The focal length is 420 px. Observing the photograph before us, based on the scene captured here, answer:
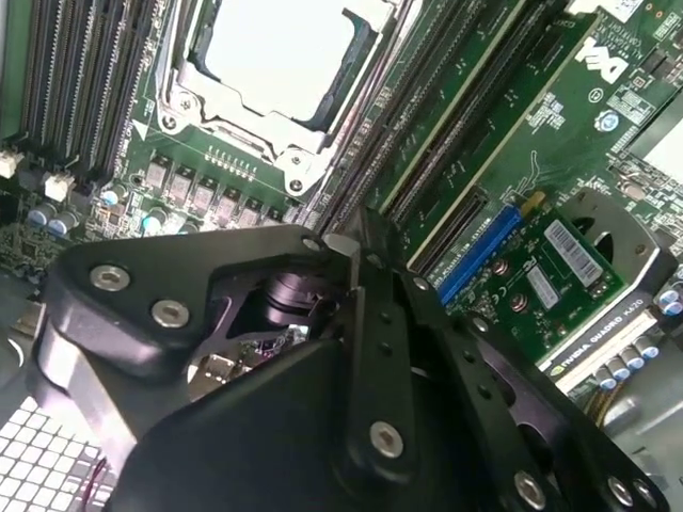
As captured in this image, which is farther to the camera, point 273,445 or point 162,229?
point 162,229

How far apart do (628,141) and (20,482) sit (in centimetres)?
26.3

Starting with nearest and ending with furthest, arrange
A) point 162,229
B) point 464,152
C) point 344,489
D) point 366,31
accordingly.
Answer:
point 344,489 < point 366,31 < point 464,152 < point 162,229

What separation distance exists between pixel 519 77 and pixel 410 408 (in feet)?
0.401

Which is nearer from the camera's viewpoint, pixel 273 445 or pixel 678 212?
pixel 273 445

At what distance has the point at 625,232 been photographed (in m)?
0.127

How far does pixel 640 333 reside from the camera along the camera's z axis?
195 mm

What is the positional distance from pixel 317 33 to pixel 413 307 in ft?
0.319

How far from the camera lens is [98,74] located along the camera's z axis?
0.513ft

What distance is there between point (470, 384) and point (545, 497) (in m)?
0.024

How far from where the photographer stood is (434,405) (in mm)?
87

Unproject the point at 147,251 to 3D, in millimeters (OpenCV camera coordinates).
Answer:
(-39, 0, 85)

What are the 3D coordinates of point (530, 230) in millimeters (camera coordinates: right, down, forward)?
(74, -9, 164)

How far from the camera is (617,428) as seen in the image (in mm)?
225

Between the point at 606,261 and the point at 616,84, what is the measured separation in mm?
73

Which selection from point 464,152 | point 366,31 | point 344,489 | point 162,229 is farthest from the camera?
point 162,229

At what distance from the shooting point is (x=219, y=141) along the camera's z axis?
170 millimetres

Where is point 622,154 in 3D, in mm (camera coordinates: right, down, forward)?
(113, -39, 167)

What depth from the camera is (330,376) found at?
0.082m

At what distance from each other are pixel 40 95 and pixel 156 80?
4.7 centimetres

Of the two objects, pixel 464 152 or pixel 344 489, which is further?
pixel 464 152

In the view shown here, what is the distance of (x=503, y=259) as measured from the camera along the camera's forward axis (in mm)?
171

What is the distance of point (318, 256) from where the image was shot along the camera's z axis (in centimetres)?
11.7
